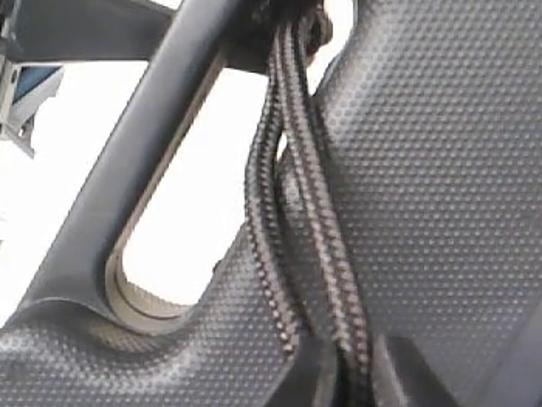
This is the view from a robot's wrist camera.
point-to-point distance the surface at (34, 248)–the surface at (504, 184): 58.0 centimeters.
the surface at (531, 283) camera depth: 12.7 centimeters.
camera depth of the surface at (504, 184): 12.7 centimeters.
farther of the surface at (34, 248) and the surface at (318, 98): The surface at (34, 248).
the surface at (6, 370) range from camera: 15.5 centimeters.
measured depth of the surface at (302, 119): 13.3 centimeters.
distance from the surface at (531, 283) to the surface at (499, 359): 1.5 centimeters.
